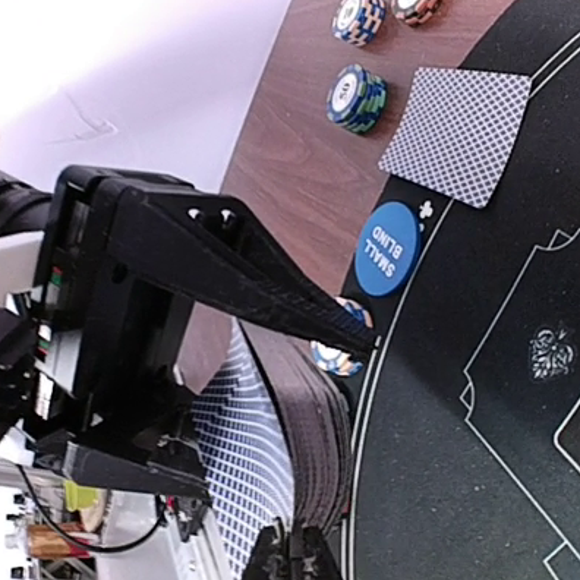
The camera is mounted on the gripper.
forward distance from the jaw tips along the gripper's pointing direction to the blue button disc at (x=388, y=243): 170 millimetres
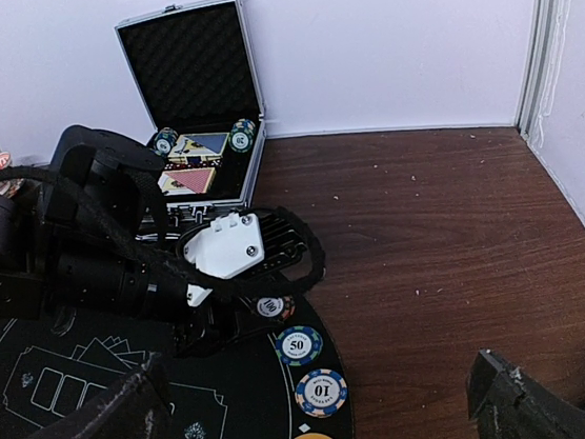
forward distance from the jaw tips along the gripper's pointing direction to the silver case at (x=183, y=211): 325 millimetres
